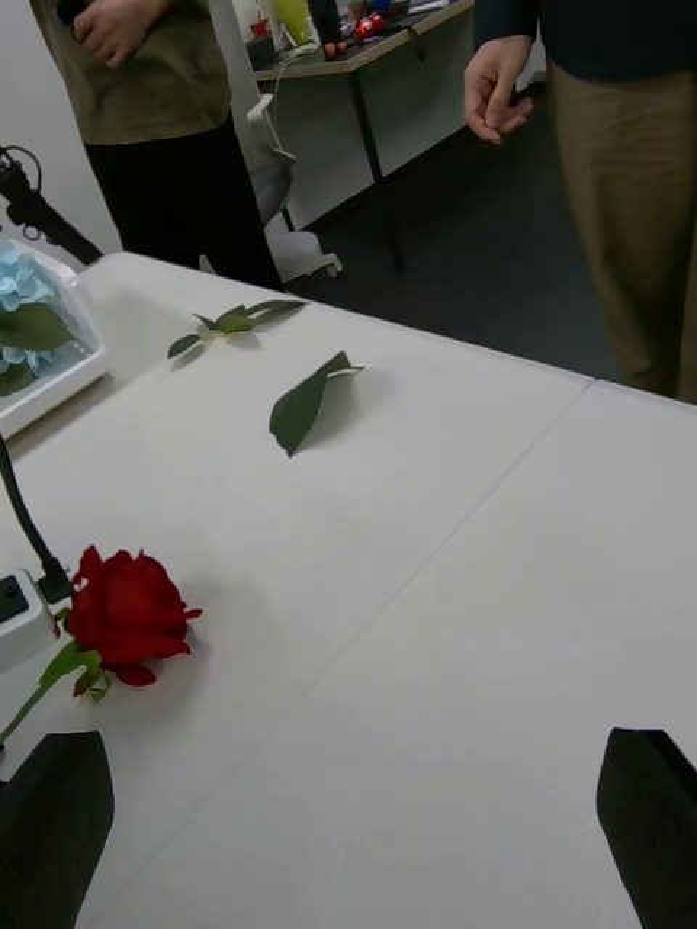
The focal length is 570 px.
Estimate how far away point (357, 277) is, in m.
2.292
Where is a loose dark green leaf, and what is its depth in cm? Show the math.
Location: (301, 404)
Edge pixels: (276, 441), (343, 352)
Size in pixels = sqrt((343 - 276)^2 + (441 - 352)^2) = 111 px
Real size: about 9.3 cm
Distance from the camera = focal length * real size / size in pixels = 570 * 9.3 / 111 = 47.8 cm
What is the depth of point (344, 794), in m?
0.270
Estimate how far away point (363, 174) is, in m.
2.799
